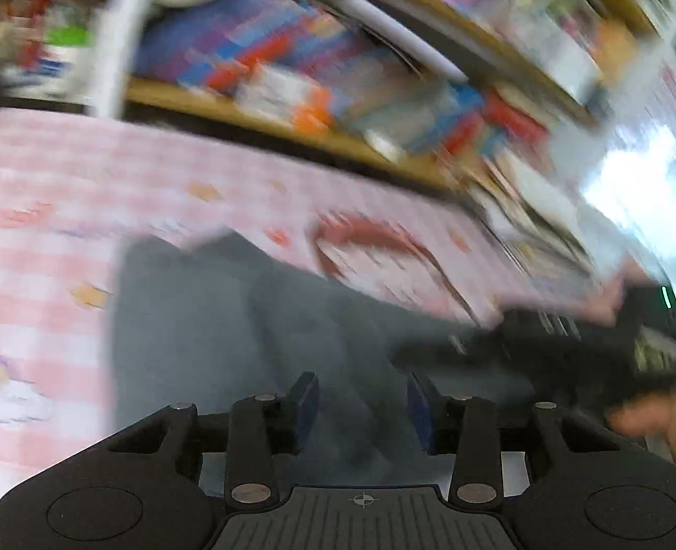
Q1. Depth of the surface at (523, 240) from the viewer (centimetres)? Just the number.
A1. 62.2

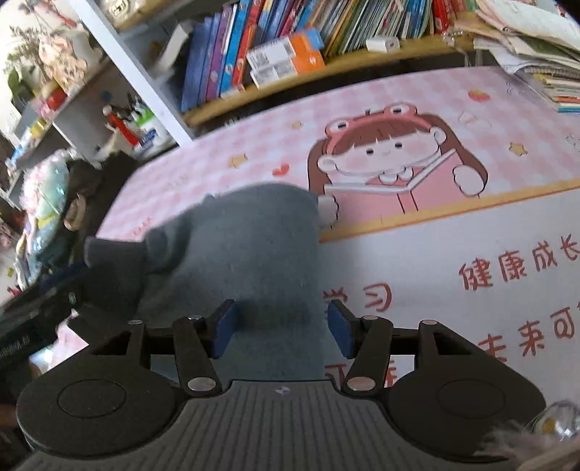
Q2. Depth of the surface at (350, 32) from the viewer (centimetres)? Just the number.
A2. 40.7

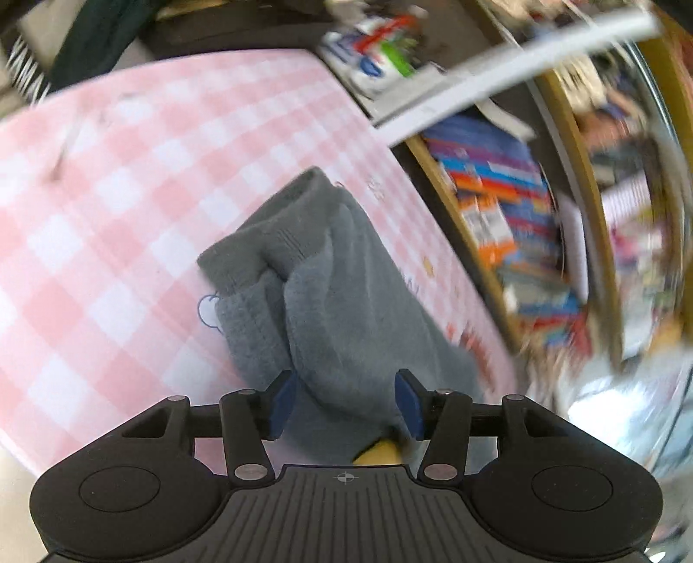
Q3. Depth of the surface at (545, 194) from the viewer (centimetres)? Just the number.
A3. 55.6

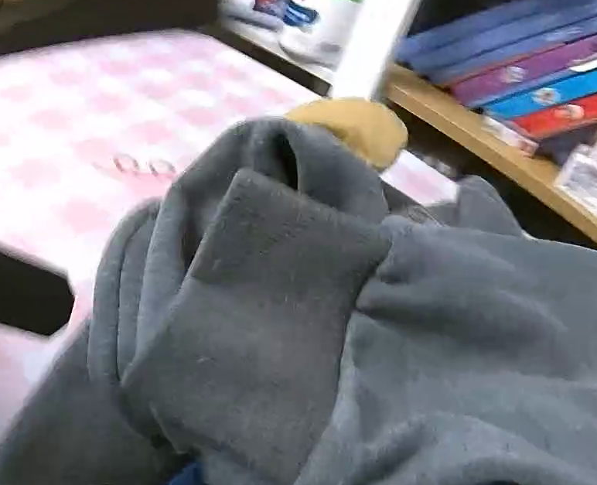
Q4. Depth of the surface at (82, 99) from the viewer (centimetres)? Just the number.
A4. 41.3

